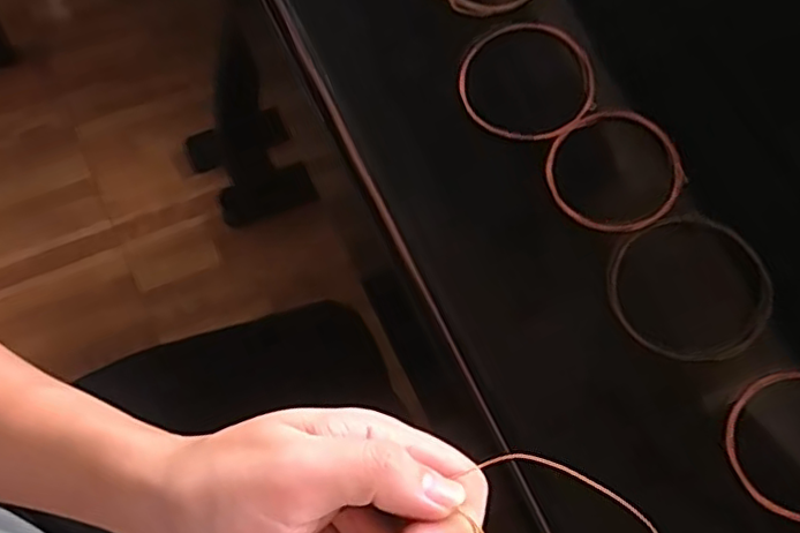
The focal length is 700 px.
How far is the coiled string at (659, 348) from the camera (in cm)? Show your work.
Opposite edges: (606, 287), (774, 288)
Physical size ≈ 8.5 cm
Size in the image = √((774 - 606)² + (288 - 287)²) = 168 px
Depth = focal length × physical size / size in the image = 700 × 8.5 / 168 = 35.4 cm
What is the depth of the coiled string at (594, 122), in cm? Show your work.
Opposite edges: (543, 175), (686, 175)
Physical size ≈ 7.6 cm
Size in the image = 686 - 543 = 143 px
Depth = focal length × physical size / size in the image = 700 × 7.6 / 143 = 37.2 cm
